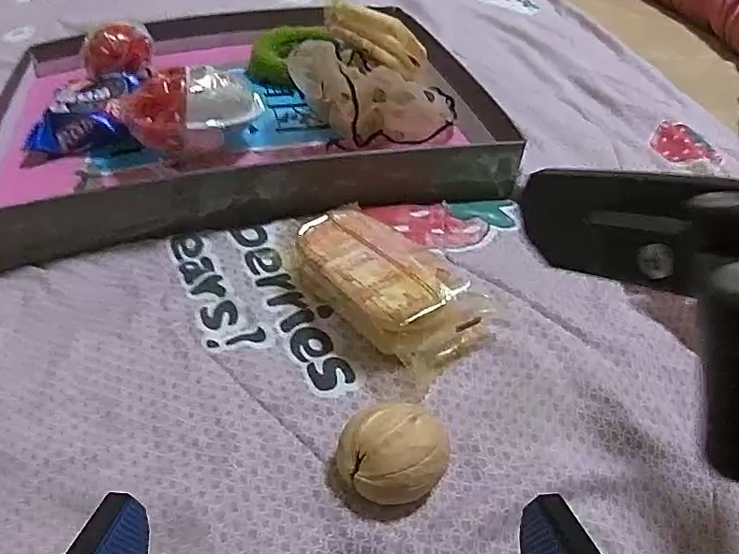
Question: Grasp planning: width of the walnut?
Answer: about 0.036 metres

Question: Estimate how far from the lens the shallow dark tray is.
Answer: about 0.272 metres

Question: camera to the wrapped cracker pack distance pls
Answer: about 0.209 metres

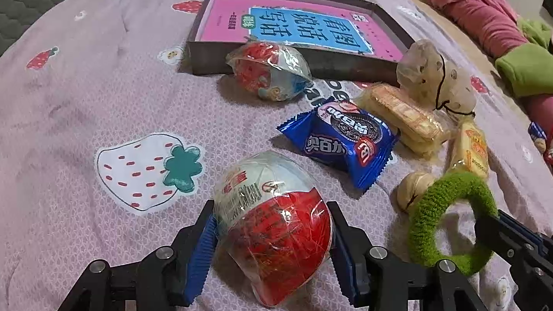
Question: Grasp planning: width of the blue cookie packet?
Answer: about 0.071 metres

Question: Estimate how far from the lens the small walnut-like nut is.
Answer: about 0.136 metres

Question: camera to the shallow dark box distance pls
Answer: about 0.239 metres

